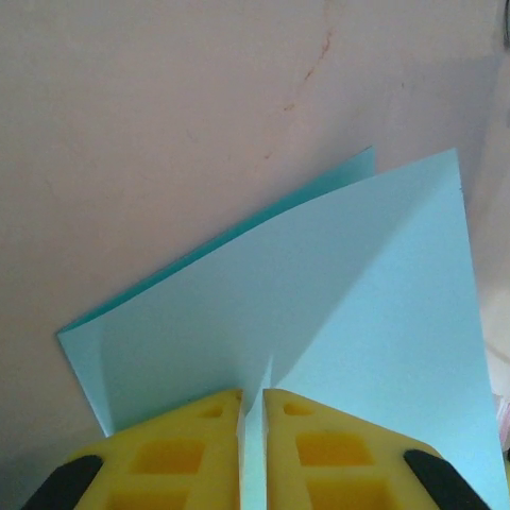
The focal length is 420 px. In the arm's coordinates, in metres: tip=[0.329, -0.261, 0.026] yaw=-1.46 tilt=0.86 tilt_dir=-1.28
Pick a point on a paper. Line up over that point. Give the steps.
Paper: pixel (341, 303)
Going straight down, the gripper lands at: (227, 395)
Offset right in the picture ≈ 0.029 m
Offset up in the picture ≈ 0.017 m
Picture right, in the arm's axes = (cos(yaw), sin(yaw)) = (cos(-1.46), sin(-1.46)) = (0.111, -0.994)
Picture up, in the arm's axes = (-sin(yaw), cos(yaw)) = (0.994, 0.111)
Move = offset right × picture right + offset up × picture up = 0.029 × (0.111, -0.994) + 0.017 × (0.994, 0.111) = (0.020, -0.027) m
New position = tip + move = (0.329, -0.261) + (0.020, -0.027) = (0.349, -0.288) m
Length of the move = √(0.020² + (-0.027)²) = 0.034 m
Lined up before moving (within 0.02 m)? 0.034 ≥ 0.02, so no
